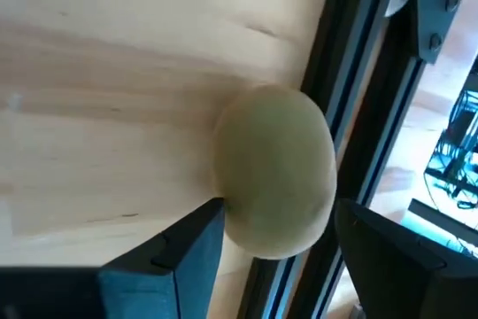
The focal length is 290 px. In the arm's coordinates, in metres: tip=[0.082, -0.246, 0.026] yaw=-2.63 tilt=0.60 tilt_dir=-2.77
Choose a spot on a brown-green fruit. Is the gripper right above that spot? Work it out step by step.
Brown-green fruit: pixel (274, 184)
Going straight down, the gripper lands at: (282, 210)
Offset right in the image ≈ -0.003 m
Offset up in the image ≈ 0.011 m
Image right, in the arm's axes = (cos(yaw), sin(yaw)) = (cos(-2.63), sin(-2.63)) = (-0.872, -0.490)
Image up, in the arm's axes = (-sin(yaw), cos(yaw)) = (0.490, -0.872)
Move = offset right · image right + offset up · image up = -0.003 · (-0.872, -0.490) + 0.011 · (0.490, -0.872) = (0.008, -0.008) m
New position = tip + move = (0.082, -0.246) + (0.008, -0.008) = (0.090, -0.254) m
Length of the move = √(0.008² + (-0.008)²) = 0.011 m
Lined up (within 0.02 m)? 0.011 < 0.02, so yes
